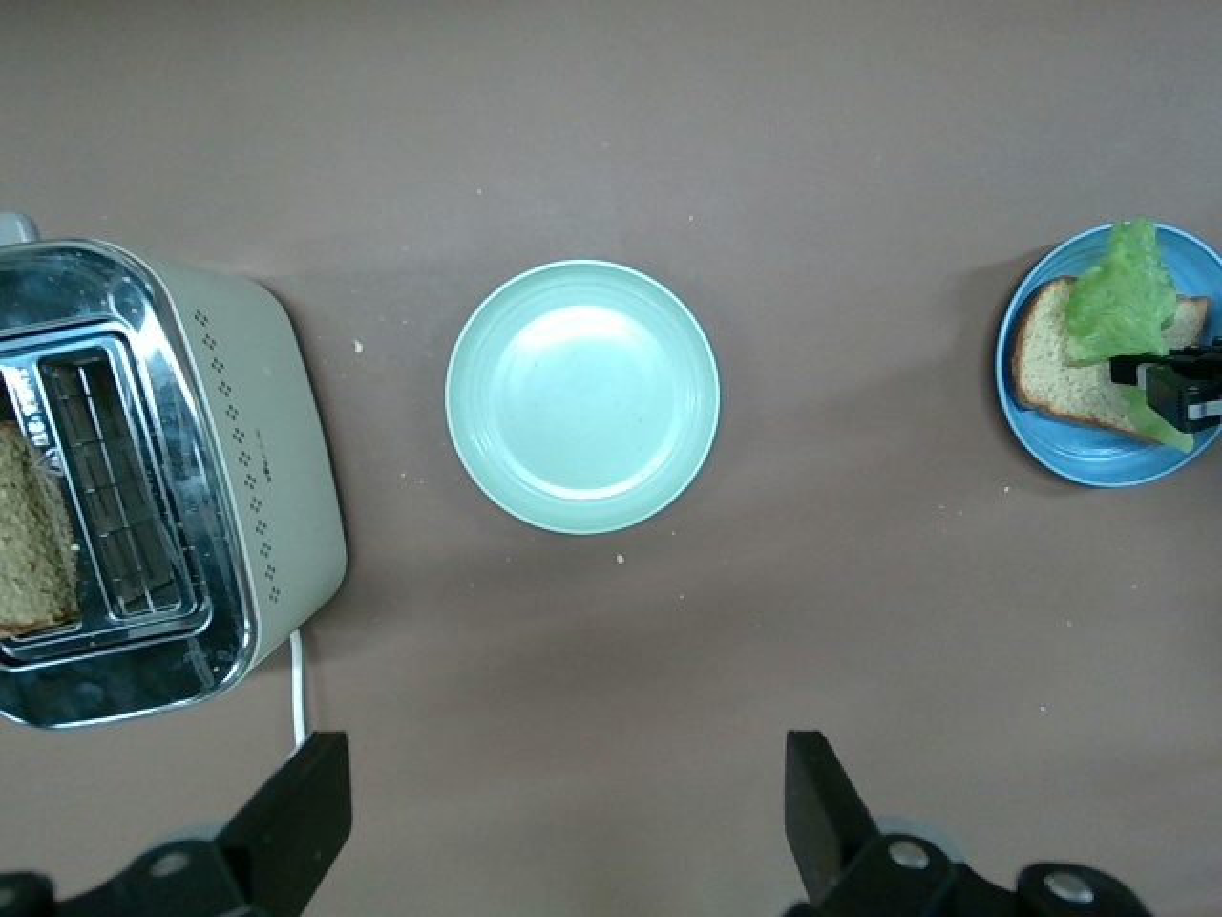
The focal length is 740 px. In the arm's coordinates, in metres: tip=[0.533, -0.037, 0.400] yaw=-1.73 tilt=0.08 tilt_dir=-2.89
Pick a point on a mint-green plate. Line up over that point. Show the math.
Mint-green plate: at (583, 392)
Spot straight below the gripper: (586, 464)
Error right in the image ≈ -0.002 m
Error up in the image ≈ 0.054 m
Image right, in the arm's axes = (cos(yaw), sin(yaw)) = (cos(-1.73), sin(-1.73)) = (-0.159, -0.987)
Image up, in the arm's axes = (-sin(yaw), cos(yaw)) = (0.987, -0.159)
Move = error right × image right + error up × image up = -0.002 × (-0.159, -0.987) + 0.054 × (0.987, -0.159) = (0.054, -0.007) m
New position = tip + move = (0.533, -0.037) + (0.054, -0.007) = (0.587, -0.044) m
Length of the move = √(0.054² + (-0.007)²) = 0.054 m
Lined up before the move (within 0.02 m)? 0.054 ≥ 0.02, so no
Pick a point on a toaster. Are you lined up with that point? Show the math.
Toaster: at (159, 396)
Spot straight below the gripper: (586, 464)
Error right in the image ≈ -0.212 m
Error up in the image ≈ 0.069 m
Image right, in the arm's axes = (cos(yaw), sin(yaw)) = (cos(-1.73), sin(-1.73)) = (-0.159, -0.987)
Image up, in the arm's axes = (-sin(yaw), cos(yaw)) = (0.987, -0.159)
Move = error right × image right + error up × image up = -0.212 × (-0.159, -0.987) + 0.069 × (0.987, -0.159) = (0.102, 0.198) m
New position = tip + move = (0.533, -0.037) + (0.102, 0.198) = (0.635, 0.161) m
Length of the move = √(0.102² + 0.198²) = 0.223 m
Lined up (within 0.02 m)? 0.223 ≥ 0.02, so no
